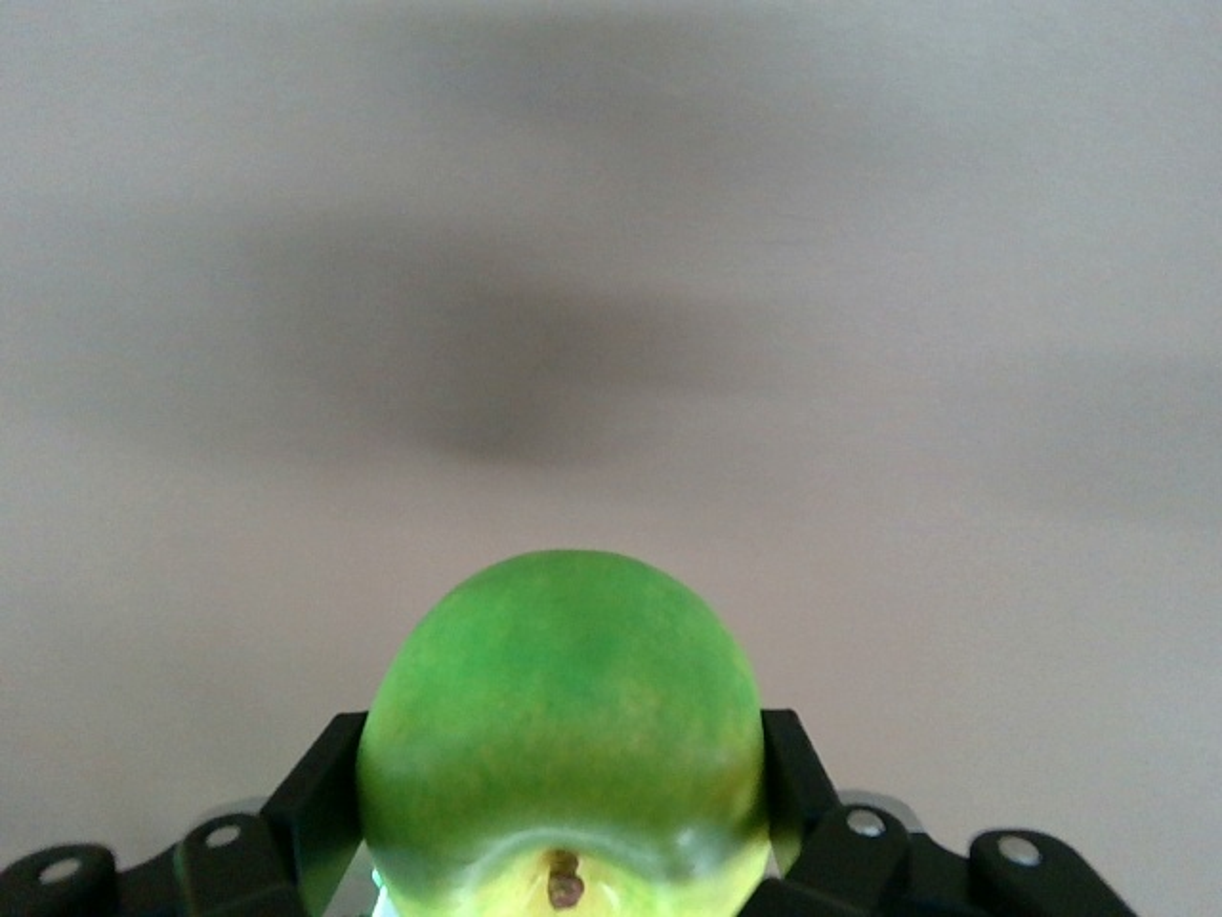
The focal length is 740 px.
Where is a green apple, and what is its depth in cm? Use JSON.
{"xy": [562, 753], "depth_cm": 11.5}
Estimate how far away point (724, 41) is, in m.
0.270
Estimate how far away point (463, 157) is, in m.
0.307
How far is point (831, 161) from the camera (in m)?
0.287
